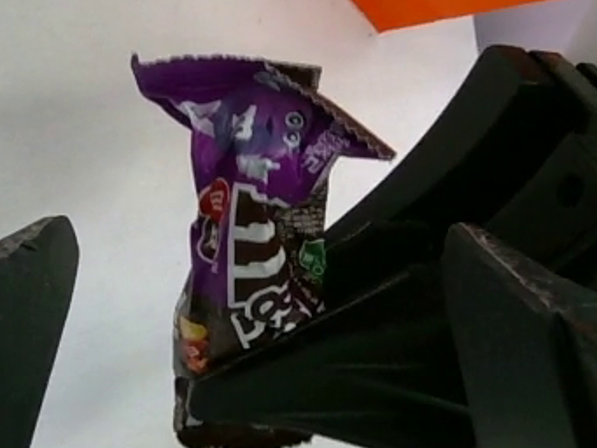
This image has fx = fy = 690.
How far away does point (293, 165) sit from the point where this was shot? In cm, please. roughly 15.8 cm
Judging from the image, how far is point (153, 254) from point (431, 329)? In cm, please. roughly 21.9 cm
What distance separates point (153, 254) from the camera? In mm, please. roughly 361 mm
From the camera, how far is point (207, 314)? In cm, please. roughly 17.6 cm
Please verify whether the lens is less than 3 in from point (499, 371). no
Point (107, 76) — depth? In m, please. roughly 0.337 m
